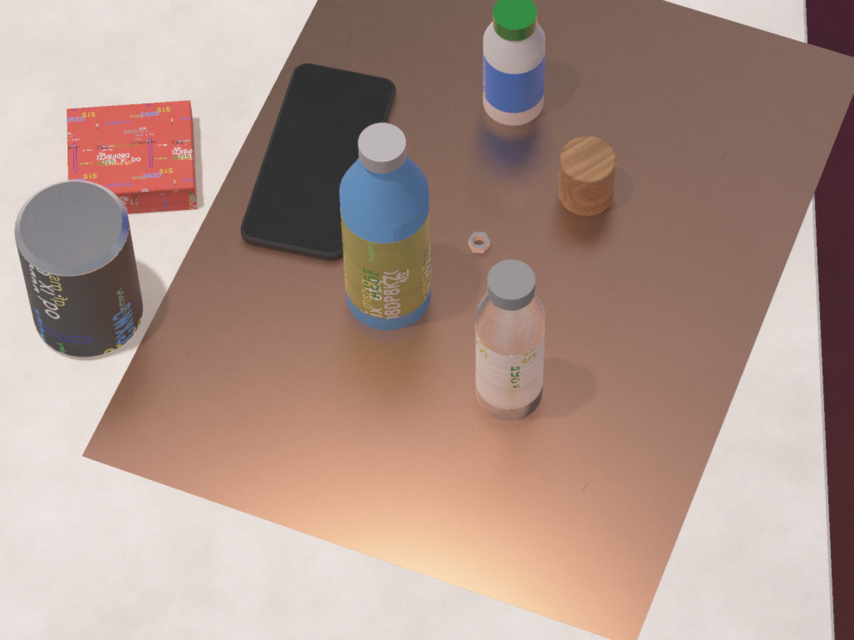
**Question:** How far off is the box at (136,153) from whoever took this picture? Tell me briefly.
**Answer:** 2.14 meters from the camera.

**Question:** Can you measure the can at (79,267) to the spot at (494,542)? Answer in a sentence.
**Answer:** I'd say 0.32 meters.

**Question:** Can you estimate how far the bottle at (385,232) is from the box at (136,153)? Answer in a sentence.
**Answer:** I get 0.23 meters.

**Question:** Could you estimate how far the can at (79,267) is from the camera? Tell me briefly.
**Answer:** Around 1.99 meters.

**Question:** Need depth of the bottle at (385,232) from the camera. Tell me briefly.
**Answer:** About 1.99 meters from the camera.

